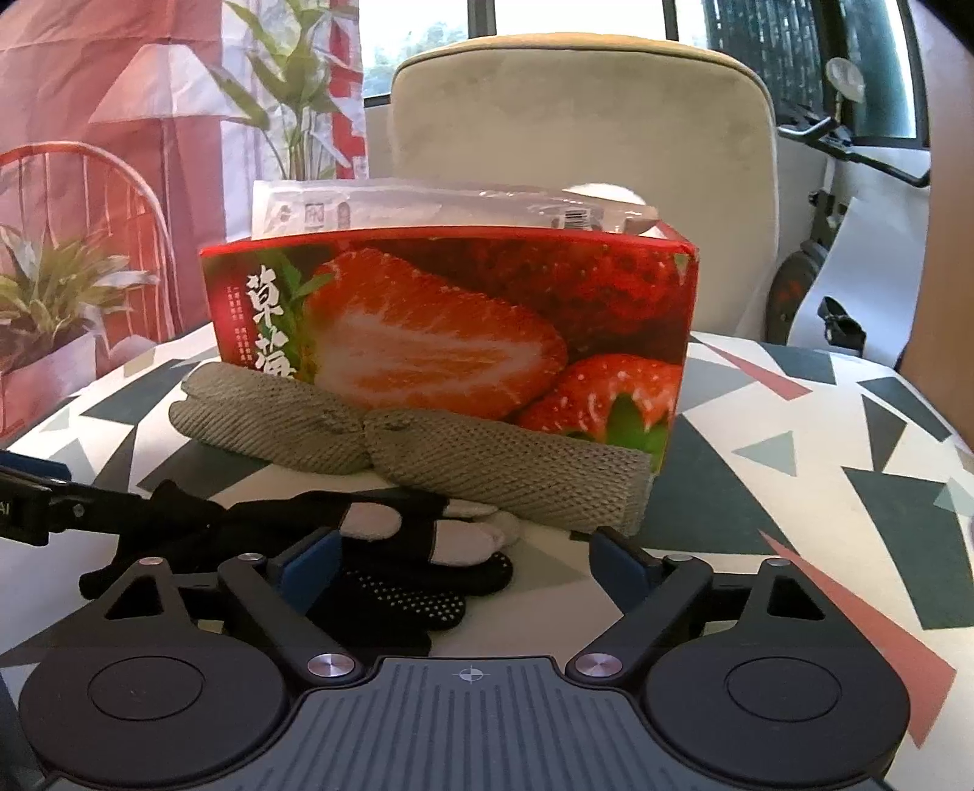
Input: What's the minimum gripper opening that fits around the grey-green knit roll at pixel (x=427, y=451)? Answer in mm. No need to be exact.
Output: 43
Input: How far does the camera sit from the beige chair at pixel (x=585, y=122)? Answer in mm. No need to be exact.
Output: 354
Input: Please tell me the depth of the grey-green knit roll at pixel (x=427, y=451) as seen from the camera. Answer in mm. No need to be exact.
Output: 236
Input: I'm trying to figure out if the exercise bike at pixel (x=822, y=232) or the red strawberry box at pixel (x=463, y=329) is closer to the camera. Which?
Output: red strawberry box
